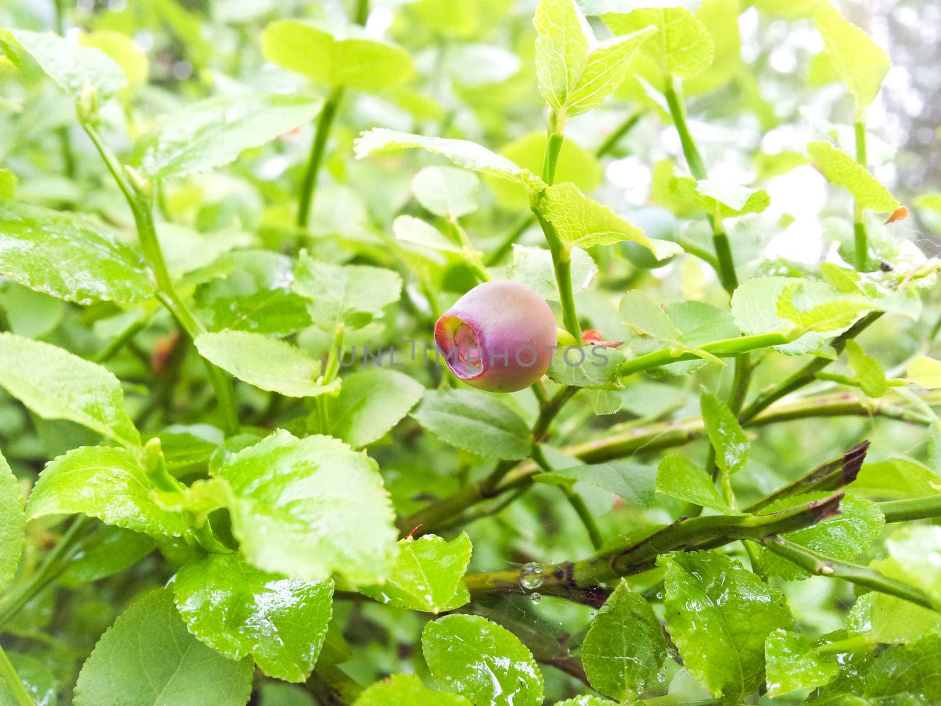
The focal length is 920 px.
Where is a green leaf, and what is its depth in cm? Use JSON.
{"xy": [450, 152], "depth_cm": 5.2}
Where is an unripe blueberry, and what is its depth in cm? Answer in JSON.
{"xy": [498, 337], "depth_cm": 5.7}
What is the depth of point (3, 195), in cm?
6.8
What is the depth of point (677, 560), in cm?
6.0
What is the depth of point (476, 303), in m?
0.058
